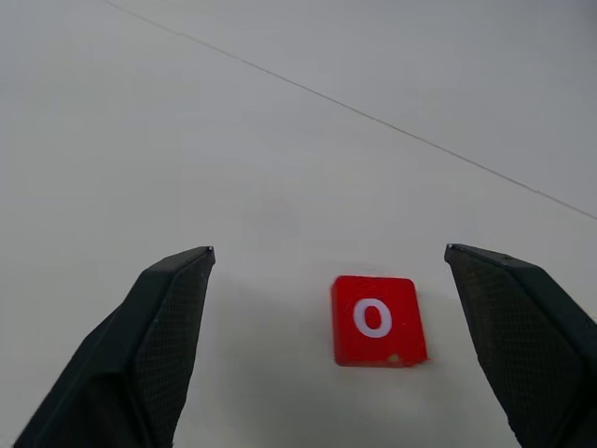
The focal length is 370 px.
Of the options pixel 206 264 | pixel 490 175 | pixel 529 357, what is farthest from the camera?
pixel 490 175

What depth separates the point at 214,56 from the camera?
0.229 m

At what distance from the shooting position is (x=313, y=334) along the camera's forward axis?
0.129 metres

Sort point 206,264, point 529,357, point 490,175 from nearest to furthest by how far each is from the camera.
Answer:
point 529,357
point 206,264
point 490,175

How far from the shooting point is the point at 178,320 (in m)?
0.074

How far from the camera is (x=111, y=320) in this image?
0.064 m

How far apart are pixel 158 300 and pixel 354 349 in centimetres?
7.6

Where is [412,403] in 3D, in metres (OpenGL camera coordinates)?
(0.039, -0.059, -0.119)

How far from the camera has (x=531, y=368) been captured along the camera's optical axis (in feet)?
0.224

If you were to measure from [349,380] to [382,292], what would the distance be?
0.032 metres

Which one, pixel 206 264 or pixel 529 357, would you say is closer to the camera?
pixel 529 357

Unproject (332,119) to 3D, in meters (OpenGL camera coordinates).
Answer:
(0.022, 0.058, -0.204)

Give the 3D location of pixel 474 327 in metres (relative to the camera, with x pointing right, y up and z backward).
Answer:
(0.044, -0.025, -0.089)

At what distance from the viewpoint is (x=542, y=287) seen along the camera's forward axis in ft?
0.227

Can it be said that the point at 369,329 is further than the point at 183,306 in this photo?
Yes

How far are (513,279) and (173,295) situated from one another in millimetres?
67

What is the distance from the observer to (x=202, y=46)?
0.772 ft

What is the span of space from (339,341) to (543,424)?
0.065 meters

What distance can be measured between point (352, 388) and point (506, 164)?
155mm

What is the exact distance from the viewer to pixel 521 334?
0.070m

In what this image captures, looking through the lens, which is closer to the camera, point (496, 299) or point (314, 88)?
point (496, 299)

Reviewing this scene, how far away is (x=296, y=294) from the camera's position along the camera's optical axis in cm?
13.6
